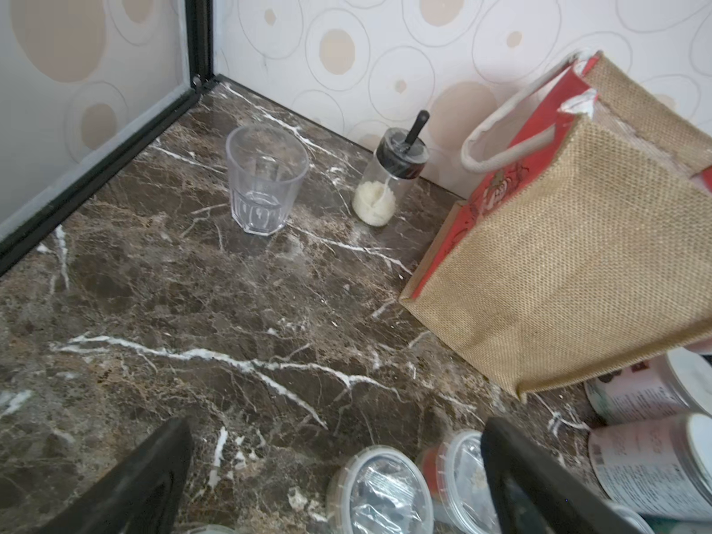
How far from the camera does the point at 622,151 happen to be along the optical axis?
0.718 feet

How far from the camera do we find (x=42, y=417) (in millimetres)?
201

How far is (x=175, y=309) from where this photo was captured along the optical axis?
274 millimetres

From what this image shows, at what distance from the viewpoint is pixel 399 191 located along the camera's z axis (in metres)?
0.386

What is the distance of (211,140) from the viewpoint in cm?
40.1

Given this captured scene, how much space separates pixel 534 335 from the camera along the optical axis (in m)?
0.307

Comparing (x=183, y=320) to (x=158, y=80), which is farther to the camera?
(x=158, y=80)

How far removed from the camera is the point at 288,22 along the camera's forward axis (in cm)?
44.9

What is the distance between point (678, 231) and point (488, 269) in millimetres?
126

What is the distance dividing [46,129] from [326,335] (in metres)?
0.365

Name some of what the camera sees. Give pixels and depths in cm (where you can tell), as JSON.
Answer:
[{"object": "clear drinking glass", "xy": [264, 180]}, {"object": "black-topped shaker", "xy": [390, 180], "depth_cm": 37.2}]

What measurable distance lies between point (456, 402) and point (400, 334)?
0.296 feet

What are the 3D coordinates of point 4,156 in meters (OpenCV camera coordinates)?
(-0.342, -0.101, 0.266)

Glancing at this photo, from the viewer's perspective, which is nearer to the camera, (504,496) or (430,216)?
(504,496)

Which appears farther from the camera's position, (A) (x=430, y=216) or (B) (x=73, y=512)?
(A) (x=430, y=216)

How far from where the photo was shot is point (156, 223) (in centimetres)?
30.9

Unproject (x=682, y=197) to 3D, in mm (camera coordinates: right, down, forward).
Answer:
(228, -45, 226)

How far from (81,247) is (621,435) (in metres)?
0.597
